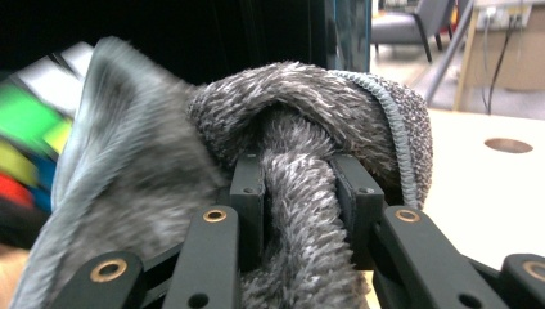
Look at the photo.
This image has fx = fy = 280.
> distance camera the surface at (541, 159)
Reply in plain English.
As far as I can tell, the surface at (541, 159) is 32 centimeters from the camera.
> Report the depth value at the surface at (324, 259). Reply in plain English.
Looking through the camera, the surface at (324, 259) is about 7 centimeters away.
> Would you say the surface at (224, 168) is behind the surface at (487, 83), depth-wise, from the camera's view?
nope
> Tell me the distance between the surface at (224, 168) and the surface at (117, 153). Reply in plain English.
In the real scene, the surface at (224, 168) and the surface at (117, 153) are separated by 4 centimeters, point to point.
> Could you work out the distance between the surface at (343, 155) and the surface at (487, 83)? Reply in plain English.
The 3D distance between the surface at (343, 155) and the surface at (487, 83) comes to 160 centimeters.
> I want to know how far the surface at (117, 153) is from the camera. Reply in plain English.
From the lens, the surface at (117, 153) is about 8 centimeters away.
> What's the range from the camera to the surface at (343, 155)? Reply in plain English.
The image puts the surface at (343, 155) at a depth of 10 centimeters.
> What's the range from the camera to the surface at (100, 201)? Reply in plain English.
The surface at (100, 201) has a depth from the camera of 8 centimeters.
